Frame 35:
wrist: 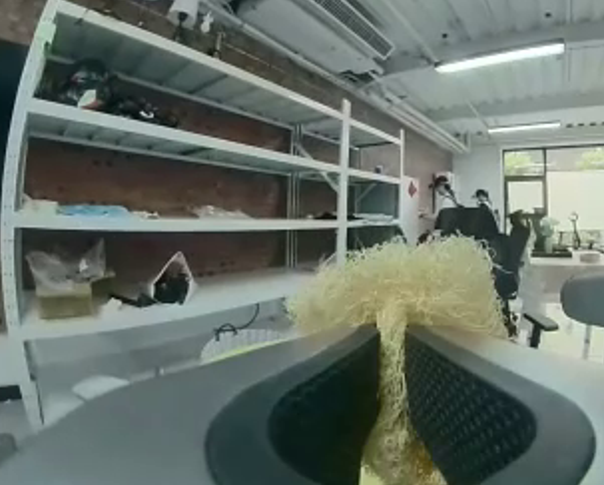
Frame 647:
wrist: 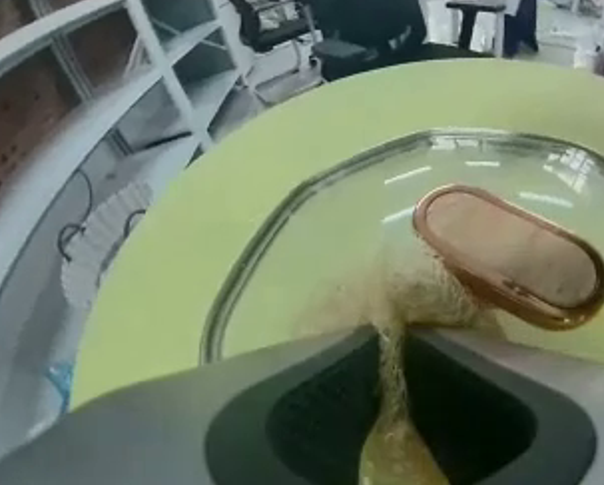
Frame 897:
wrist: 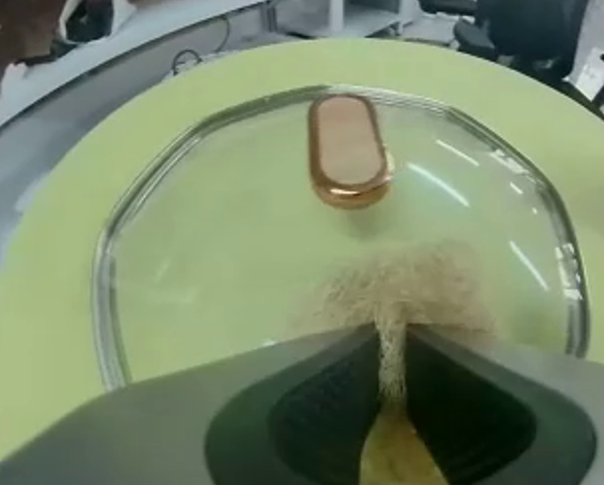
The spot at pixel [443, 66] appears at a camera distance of 0.3m.
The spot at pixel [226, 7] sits 1.0m from the camera.
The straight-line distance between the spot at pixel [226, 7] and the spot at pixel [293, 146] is 1.2m.
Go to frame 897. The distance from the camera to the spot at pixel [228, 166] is 0.2m.
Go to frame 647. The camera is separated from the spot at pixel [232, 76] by 2.3m.
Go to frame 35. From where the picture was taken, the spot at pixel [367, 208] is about 3.4m away.
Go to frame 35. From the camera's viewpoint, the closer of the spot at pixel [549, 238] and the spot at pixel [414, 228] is the spot at pixel [549, 238].
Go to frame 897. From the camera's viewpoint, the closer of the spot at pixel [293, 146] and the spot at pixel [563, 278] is the spot at pixel [563, 278].
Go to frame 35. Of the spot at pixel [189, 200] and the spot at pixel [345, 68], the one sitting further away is the spot at pixel [345, 68].
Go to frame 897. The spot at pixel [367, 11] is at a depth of 2.1m.
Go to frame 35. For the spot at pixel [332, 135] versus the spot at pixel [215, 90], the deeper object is the spot at pixel [332, 135].
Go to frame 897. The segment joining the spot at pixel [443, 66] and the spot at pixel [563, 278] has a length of 0.3m.
